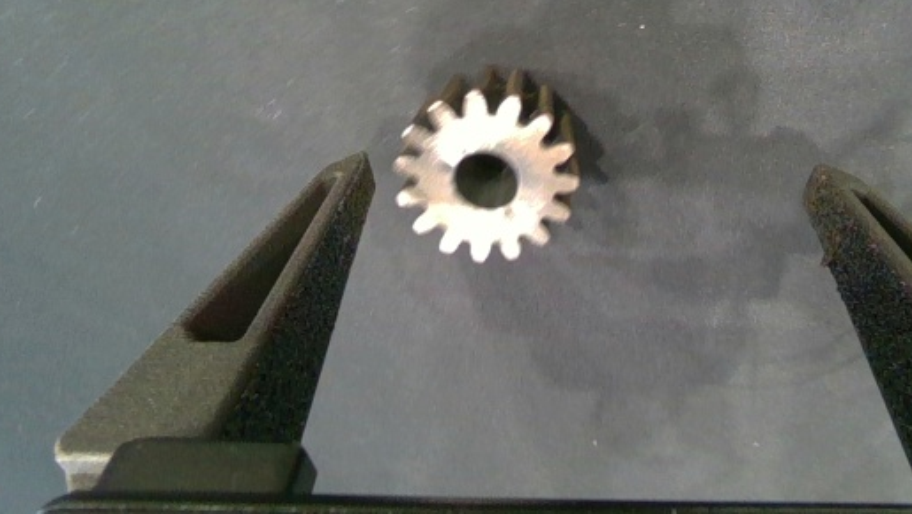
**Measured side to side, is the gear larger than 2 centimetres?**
Yep.

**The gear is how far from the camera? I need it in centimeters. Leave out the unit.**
14.1

